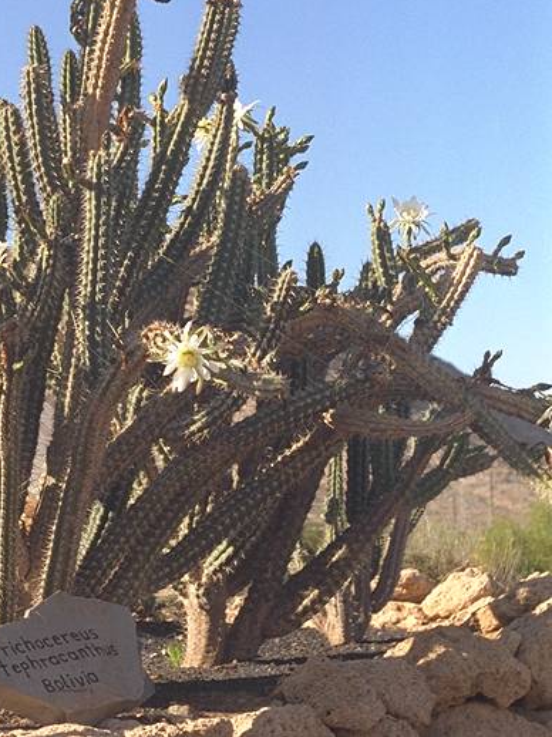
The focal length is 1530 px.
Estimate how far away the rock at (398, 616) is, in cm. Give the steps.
Endpoints: (371, 620), (427, 622)
Real size ≈ 34.7 cm
Apparent size = √((427 - 371)² + (622 - 620)²) = 56 px
Distance from the camera = focal length × real size / apparent size = 1530 × 34.7 / 56 = 948.1 cm
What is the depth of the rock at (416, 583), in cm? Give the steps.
Endpoints: (395, 587), (433, 586)
Real size ≈ 26.6 cm
Apparent size = √((433 - 395)² + (587 - 586)²) = 38 px
Distance from the camera = focal length × real size / apparent size = 1530 × 26.6 / 38 = 1071.0 cm
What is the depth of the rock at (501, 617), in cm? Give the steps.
Endpoints: (475, 631), (518, 602)
Real size ≈ 23.2 cm
Apparent size = √((518 - 475)² + (631 - 602)²) = 52 px
Distance from the camera = focal length × real size / apparent size = 1530 × 23.2 / 52 = 682.6 cm
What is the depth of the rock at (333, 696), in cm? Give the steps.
Endpoints: (283, 698), (381, 698)
Real size ≈ 35.5 cm
Apparent size = 381 - 283 = 98 px
Distance from the camera = focal length × real size / apparent size = 1530 × 35.5 / 98 = 554.2 cm
